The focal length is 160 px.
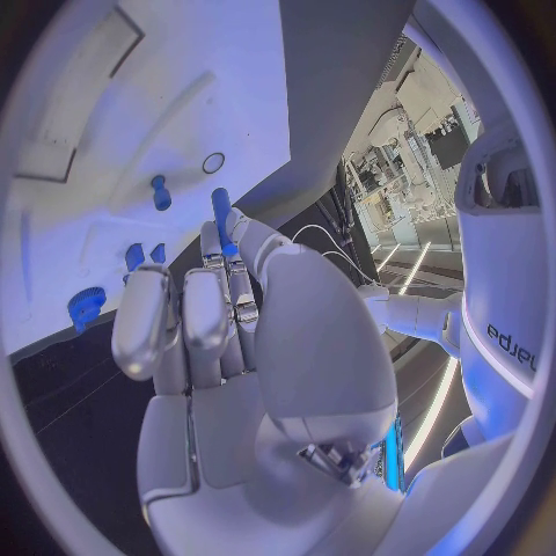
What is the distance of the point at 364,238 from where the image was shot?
4.050 feet

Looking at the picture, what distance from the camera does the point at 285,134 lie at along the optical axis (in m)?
0.149

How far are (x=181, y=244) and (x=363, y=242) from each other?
1409 mm

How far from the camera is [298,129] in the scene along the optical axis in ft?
0.495

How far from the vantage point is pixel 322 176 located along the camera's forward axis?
1.206ft

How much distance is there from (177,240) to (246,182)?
11.6 centimetres

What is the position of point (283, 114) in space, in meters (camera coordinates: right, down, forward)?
(0.010, -0.125, 0.119)

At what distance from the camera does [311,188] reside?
39.7cm

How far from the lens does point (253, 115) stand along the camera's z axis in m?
0.103

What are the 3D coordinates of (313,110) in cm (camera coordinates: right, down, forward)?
(4.5, -14.8, 13.2)

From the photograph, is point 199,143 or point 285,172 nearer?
point 199,143

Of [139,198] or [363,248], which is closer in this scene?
[139,198]

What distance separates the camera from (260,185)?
0.741 feet

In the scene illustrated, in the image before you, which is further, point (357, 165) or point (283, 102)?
point (357, 165)

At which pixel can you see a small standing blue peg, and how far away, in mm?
[160, 191], 89 mm

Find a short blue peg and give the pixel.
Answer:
(221, 221)

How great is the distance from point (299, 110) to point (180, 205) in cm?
14.5

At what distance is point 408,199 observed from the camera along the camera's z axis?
7.536 feet

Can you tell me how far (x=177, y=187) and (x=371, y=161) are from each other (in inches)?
153.34
